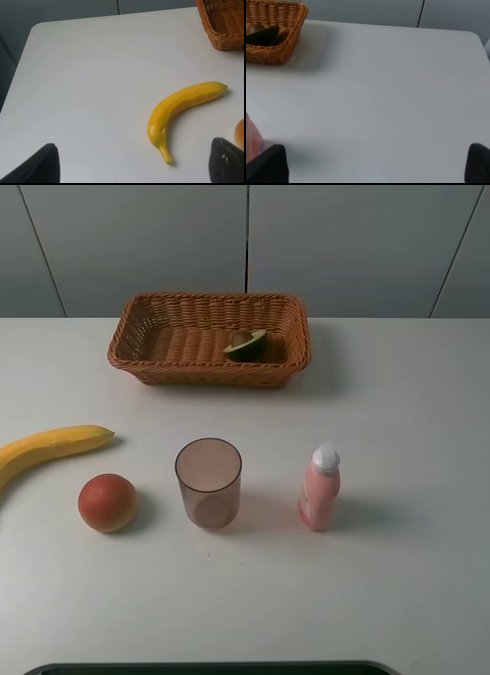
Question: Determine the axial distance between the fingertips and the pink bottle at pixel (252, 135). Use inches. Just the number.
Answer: 7.7

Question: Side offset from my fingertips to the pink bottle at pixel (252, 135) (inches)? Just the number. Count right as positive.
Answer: -6.8

